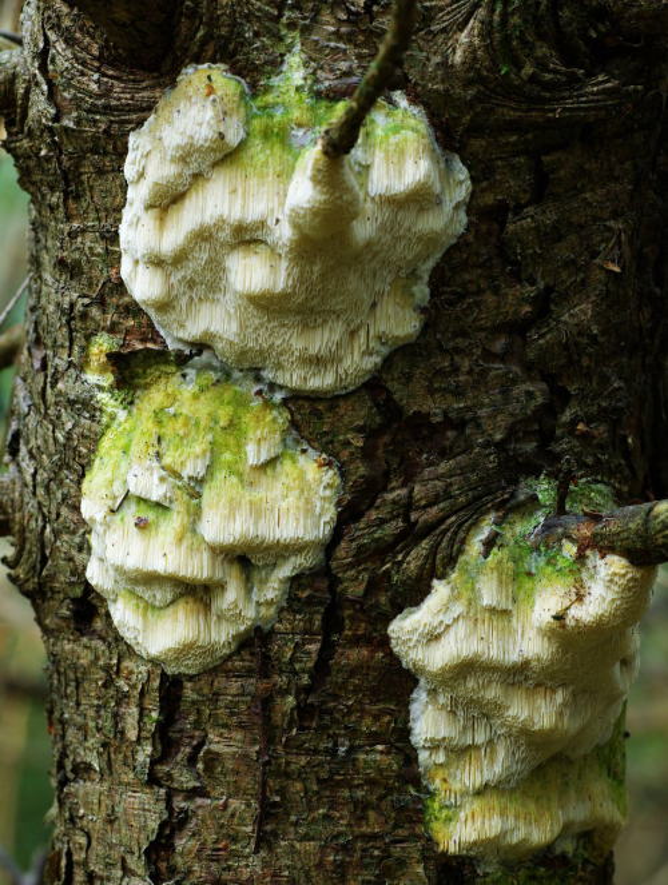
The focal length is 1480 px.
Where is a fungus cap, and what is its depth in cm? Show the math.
Pixel: (286, 228)
Edges: (126, 175), (428, 274)
Apparent span = √((428 - 126)² + (274 - 175)²) = 318 px
Real span ≈ 9.0 cm
Depth = focal length · real span / apparent span = 1480 · 9.0 / 318 = 41.9 cm
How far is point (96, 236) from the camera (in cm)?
45.2
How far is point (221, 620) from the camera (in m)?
0.444
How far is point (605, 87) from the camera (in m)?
0.428
